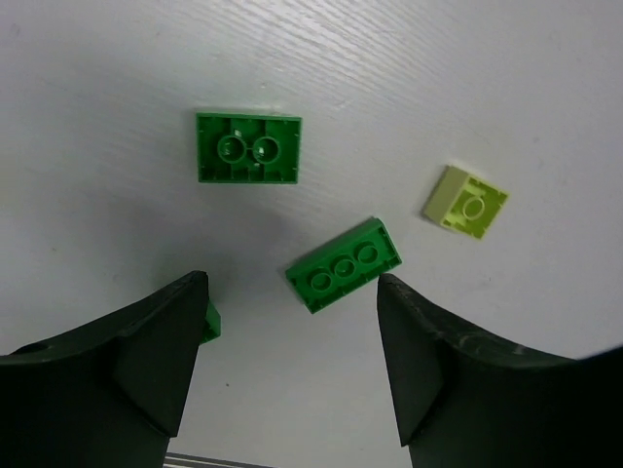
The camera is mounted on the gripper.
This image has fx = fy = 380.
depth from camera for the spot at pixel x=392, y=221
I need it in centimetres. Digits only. 23.3
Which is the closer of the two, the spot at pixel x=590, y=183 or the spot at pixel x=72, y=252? spot at pixel x=72, y=252
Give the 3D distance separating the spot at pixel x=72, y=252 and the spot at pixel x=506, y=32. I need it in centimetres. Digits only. 25.8
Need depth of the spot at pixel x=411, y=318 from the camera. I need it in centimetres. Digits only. 9.9
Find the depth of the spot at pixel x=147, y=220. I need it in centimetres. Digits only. 20.5
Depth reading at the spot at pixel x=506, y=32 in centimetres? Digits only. 19.8
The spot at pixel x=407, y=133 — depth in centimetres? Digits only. 21.1
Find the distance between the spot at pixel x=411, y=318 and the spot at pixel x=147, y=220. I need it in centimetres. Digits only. 15.7
